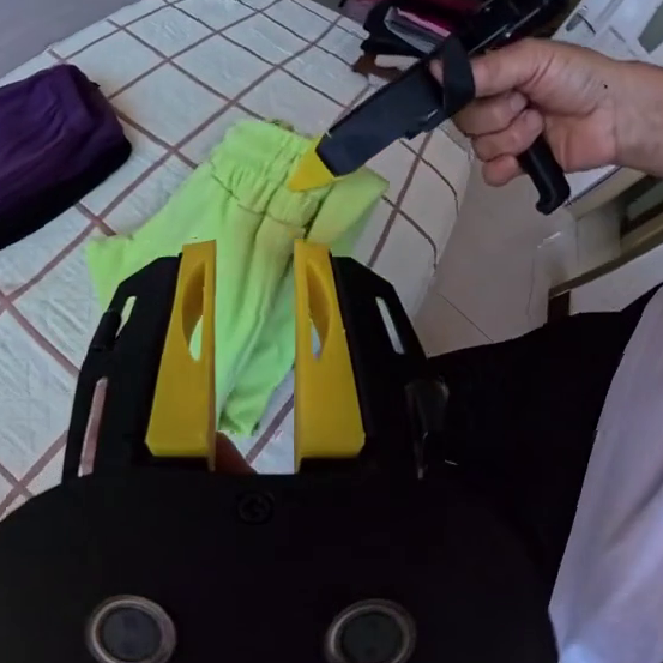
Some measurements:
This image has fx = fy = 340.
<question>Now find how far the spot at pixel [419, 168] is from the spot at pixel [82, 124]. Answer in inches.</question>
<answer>27</answer>
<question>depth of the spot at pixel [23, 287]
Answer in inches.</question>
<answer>14</answer>
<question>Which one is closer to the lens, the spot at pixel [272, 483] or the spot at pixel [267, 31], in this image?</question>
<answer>spot at pixel [272, 483]</answer>
